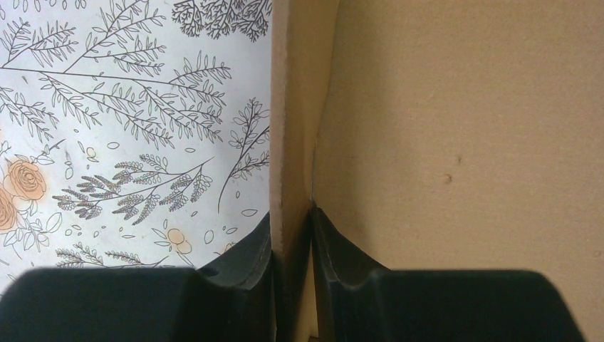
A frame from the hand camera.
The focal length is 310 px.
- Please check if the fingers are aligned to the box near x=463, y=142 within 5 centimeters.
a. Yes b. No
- b
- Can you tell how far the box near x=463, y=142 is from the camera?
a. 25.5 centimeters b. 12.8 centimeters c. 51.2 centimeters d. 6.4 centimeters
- b
